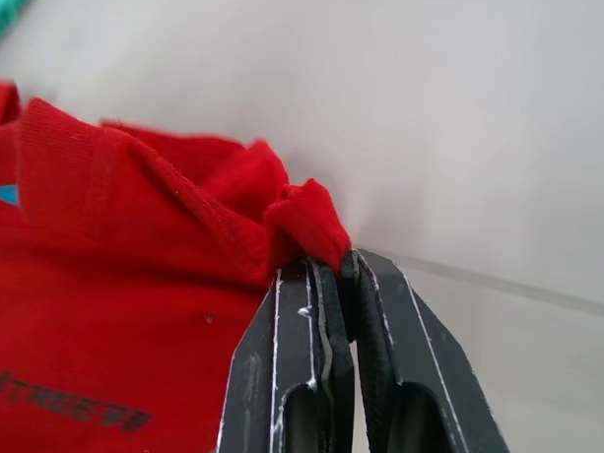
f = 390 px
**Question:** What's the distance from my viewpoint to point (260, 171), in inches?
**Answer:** 4.8 in

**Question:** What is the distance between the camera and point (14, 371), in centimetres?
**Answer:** 13.6 cm

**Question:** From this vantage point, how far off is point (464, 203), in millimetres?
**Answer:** 124 mm

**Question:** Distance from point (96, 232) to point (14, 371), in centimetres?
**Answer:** 7.4 cm

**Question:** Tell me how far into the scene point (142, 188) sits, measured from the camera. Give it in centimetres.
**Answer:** 10.7 cm

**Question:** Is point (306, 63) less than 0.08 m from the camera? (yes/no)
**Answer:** no

